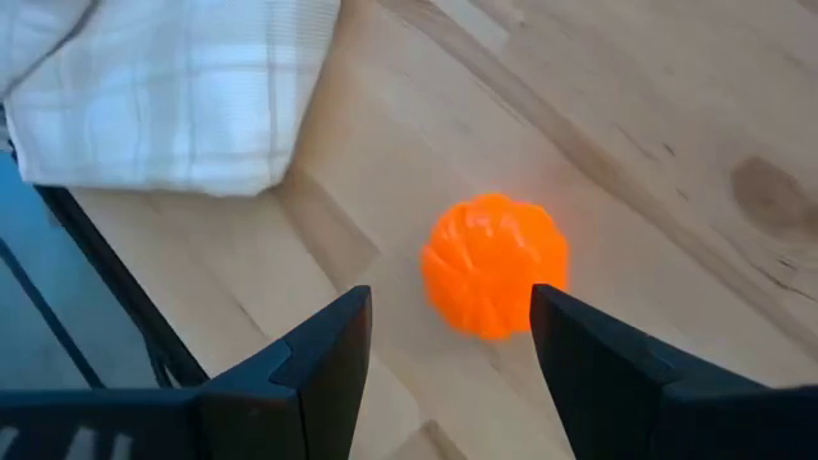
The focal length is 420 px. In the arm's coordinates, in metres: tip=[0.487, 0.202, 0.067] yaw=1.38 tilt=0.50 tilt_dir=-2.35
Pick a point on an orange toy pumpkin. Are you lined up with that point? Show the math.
Orange toy pumpkin: at (495, 251)
Where the gripper would land: (487, 277)
Offset right in the picture ≈ 0.002 m
Offset up in the picture ≈ 0.009 m
Picture right, in the arm's axes = (cos(yaw), sin(yaw)) = (cos(1.38), sin(1.38)) = (0.190, 0.982)
Picture up, in the arm's axes = (-sin(yaw), cos(yaw)) = (-0.982, 0.190)
Move = offset right * picture right + offset up * picture up = 0.002 * (0.190, 0.982) + 0.009 * (-0.982, 0.190) = (-0.008, 0.004) m
Target = tip + move = (0.487, 0.202) + (-0.008, 0.004) = (0.479, 0.206) m
Length of the move = sqrt((-0.008)^2 + 0.004^2) = 0.009 m
Lined up (within 0.02 m)? 0.009 < 0.02, so yes
